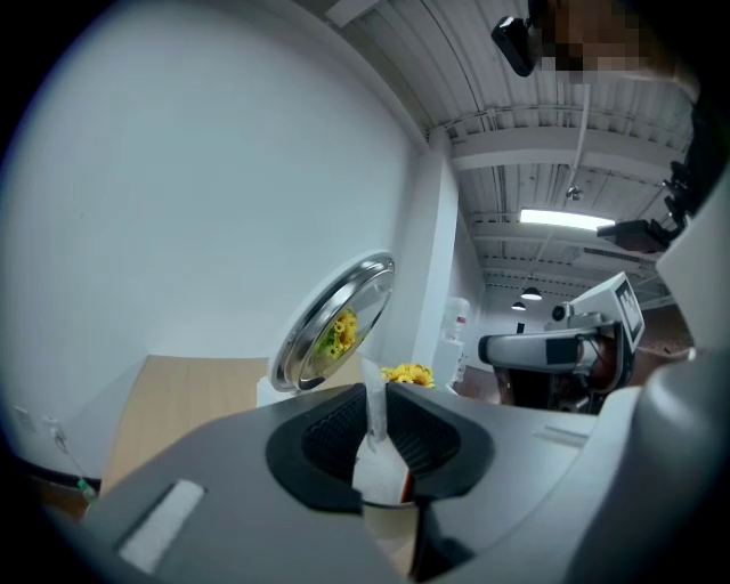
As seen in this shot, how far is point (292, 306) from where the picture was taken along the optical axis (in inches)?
28.97

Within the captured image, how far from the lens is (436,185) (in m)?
1.193

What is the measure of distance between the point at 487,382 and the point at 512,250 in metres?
2.863

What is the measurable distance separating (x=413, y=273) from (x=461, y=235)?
200.0 centimetres

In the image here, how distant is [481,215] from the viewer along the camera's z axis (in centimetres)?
243.4

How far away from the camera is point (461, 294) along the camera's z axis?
110.25 inches

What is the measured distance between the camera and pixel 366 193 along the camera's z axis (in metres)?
0.946

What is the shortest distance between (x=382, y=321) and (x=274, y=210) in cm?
92.7

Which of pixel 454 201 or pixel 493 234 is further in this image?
pixel 493 234

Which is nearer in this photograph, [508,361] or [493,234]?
[508,361]

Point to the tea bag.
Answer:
(373,441)

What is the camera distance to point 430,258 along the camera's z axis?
1.143 meters

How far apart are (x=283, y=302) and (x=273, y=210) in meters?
0.390

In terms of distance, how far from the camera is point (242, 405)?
0.350 metres

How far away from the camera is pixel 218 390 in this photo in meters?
0.356

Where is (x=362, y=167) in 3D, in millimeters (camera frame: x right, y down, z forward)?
(-22, -751, 890)

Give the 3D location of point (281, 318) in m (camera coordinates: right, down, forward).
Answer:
(-0.370, 0.113, 0.704)

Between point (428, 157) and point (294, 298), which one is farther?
point (428, 157)
